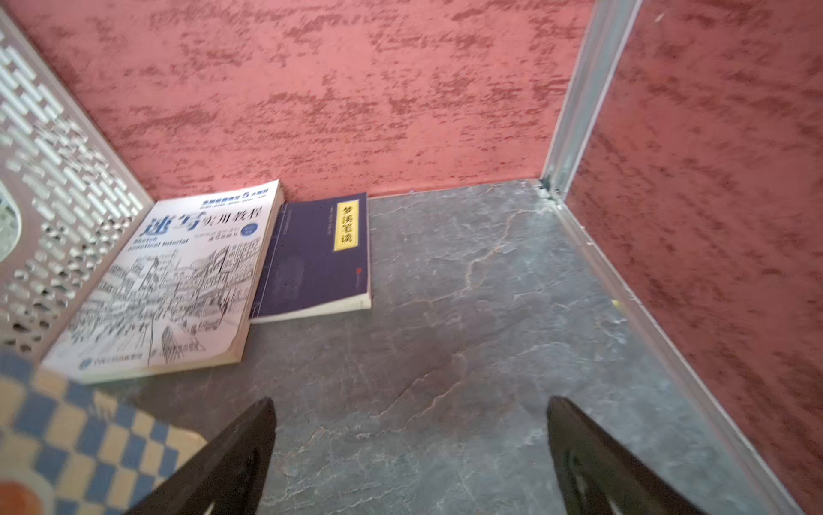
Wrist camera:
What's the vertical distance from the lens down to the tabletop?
The lens's height over the tabletop is 266 mm.
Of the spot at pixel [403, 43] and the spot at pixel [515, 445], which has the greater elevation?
The one that's higher is the spot at pixel [403, 43].
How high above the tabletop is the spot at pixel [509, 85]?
Measured up from the tabletop, the spot at pixel [509, 85] is at 118 mm.
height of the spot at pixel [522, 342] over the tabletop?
The spot at pixel [522, 342] is 0 mm above the tabletop.
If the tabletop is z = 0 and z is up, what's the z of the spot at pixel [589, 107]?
The spot at pixel [589, 107] is 93 mm above the tabletop.
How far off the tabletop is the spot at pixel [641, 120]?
The spot at pixel [641, 120] is 109 mm above the tabletop.
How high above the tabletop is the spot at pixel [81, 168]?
Measured up from the tabletop, the spot at pixel [81, 168] is at 98 mm.
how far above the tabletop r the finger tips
The tool tip's height over the tabletop is 162 mm.
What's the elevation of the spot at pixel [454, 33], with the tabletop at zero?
The spot at pixel [454, 33] is 178 mm above the tabletop.
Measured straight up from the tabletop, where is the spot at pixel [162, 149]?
The spot at pixel [162, 149] is 86 mm above the tabletop.
